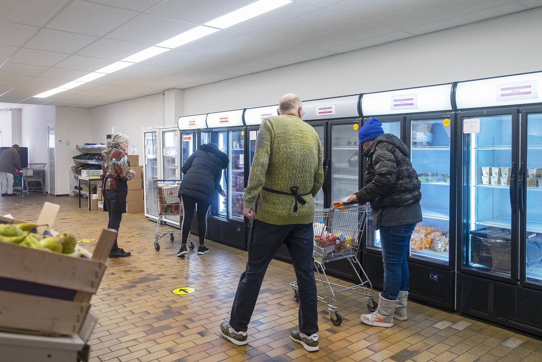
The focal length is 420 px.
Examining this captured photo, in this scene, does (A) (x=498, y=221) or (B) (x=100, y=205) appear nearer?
(A) (x=498, y=221)

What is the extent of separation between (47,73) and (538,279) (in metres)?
8.19

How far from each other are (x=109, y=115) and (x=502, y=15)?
37.7 feet

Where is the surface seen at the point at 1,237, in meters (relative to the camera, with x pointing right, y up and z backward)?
(-1.04, -0.22, -1.60)

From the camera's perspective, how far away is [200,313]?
3887 millimetres

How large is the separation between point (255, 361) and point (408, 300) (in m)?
2.03

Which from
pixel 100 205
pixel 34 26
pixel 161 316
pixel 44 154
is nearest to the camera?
pixel 161 316

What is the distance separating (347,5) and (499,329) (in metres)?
3.21

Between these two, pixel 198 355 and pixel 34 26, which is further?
pixel 34 26

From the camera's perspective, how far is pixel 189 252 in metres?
6.25

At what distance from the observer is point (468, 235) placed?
12.8ft

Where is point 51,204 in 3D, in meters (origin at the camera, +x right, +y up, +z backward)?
(-1.00, -0.11, -1.90)

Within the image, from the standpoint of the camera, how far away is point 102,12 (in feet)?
13.9

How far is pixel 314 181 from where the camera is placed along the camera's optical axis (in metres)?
3.37

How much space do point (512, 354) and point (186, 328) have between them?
2.57 meters

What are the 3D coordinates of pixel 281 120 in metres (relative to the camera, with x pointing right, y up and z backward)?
(0.08, 0.45, -3.09)

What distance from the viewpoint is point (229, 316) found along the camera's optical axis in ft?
12.6

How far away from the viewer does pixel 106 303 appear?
4.14m

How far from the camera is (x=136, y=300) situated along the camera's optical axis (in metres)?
4.21

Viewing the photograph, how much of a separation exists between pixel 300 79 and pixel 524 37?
3.12m

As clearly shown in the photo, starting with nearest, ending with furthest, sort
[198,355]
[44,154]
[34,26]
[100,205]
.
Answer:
[198,355]
[34,26]
[100,205]
[44,154]

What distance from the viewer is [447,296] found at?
13.0 feet
